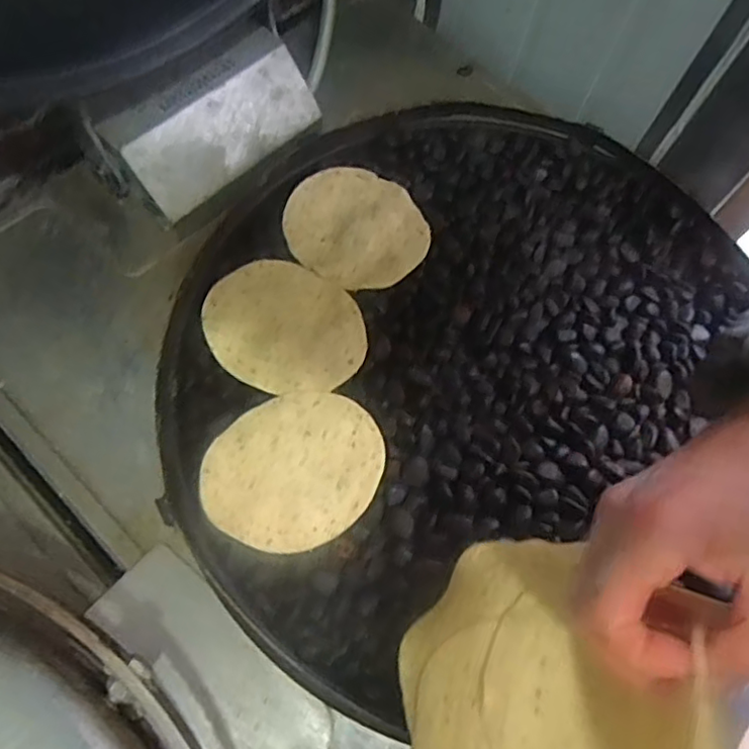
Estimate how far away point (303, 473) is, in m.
0.50
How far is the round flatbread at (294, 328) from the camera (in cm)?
54.8
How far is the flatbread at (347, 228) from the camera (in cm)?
60.4
